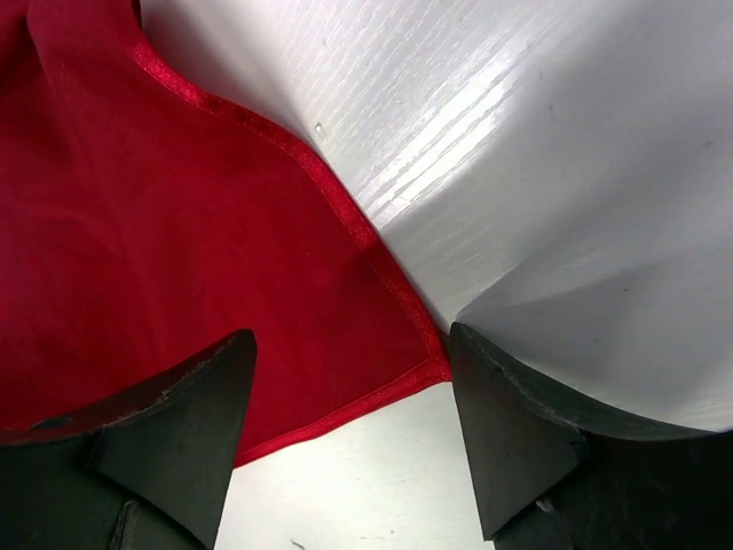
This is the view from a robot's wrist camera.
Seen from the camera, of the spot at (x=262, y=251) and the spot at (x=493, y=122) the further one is the spot at (x=262, y=251).
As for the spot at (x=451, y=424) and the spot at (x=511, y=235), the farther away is the spot at (x=451, y=424).
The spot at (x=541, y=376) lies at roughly ten centimetres from the camera.
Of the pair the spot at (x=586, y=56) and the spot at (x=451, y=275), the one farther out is the spot at (x=451, y=275).
